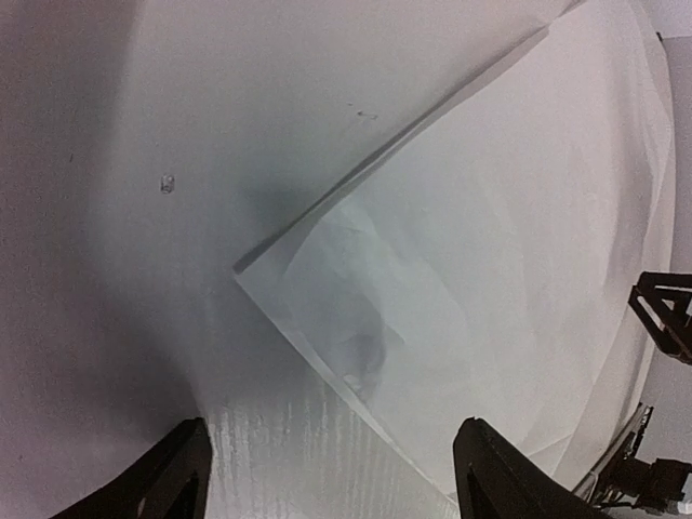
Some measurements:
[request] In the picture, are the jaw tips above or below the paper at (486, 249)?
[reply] In the picture, the jaw tips are below the paper at (486, 249).
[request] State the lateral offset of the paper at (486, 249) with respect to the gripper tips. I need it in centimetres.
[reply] 6.3 centimetres right, roughly.
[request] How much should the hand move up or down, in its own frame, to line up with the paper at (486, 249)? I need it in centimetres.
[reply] The gripper should go 2.4 centimetres up.
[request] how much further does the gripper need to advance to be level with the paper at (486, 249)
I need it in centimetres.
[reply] 7.3 centimetres forward.
